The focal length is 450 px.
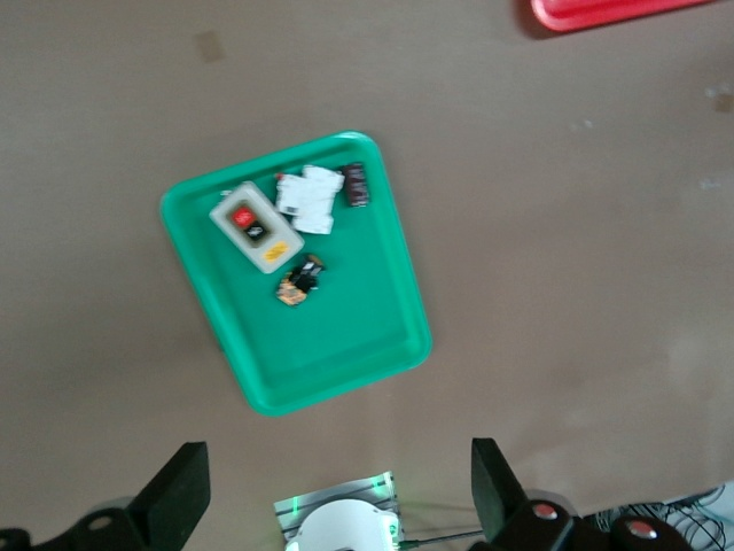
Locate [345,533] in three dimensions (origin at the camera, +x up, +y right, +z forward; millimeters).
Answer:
(-385, -38, 673)

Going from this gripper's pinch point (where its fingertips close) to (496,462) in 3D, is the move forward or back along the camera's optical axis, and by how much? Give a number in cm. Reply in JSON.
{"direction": "back", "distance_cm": 3.4}

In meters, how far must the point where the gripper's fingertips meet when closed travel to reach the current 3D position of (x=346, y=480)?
0.602

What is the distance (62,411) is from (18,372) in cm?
7.3

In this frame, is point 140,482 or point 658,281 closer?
point 140,482

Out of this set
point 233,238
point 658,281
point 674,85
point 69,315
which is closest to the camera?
point 233,238

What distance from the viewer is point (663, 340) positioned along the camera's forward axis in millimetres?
742

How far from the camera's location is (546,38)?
21.70 inches

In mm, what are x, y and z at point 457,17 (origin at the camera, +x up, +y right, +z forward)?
(312, 103, 524)

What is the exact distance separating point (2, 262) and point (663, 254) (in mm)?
903

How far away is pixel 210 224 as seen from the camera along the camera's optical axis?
0.541m

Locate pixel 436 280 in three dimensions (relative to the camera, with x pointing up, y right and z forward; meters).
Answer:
(0.000, 0.092, 0.627)

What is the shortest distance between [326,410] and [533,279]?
1.192ft

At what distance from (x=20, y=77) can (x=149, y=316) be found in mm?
290

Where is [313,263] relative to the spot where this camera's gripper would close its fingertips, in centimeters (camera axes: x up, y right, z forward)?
(8.4, -6.2, 39.7)

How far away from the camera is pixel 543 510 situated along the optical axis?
104 millimetres

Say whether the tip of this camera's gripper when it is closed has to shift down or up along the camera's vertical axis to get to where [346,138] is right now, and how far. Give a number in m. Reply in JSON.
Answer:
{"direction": "up", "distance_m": 0.230}

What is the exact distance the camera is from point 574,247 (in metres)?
0.653

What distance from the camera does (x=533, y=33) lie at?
547mm

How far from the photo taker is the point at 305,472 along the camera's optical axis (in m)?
0.687

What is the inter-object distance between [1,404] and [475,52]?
0.744 metres

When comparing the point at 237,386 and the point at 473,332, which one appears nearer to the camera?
the point at 237,386

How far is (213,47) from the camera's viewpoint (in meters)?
0.487

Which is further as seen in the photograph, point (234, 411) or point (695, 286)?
point (695, 286)

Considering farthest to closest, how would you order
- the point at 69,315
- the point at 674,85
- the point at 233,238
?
the point at 674,85 > the point at 69,315 > the point at 233,238

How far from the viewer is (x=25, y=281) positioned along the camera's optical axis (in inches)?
20.66

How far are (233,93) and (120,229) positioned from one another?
0.208 m
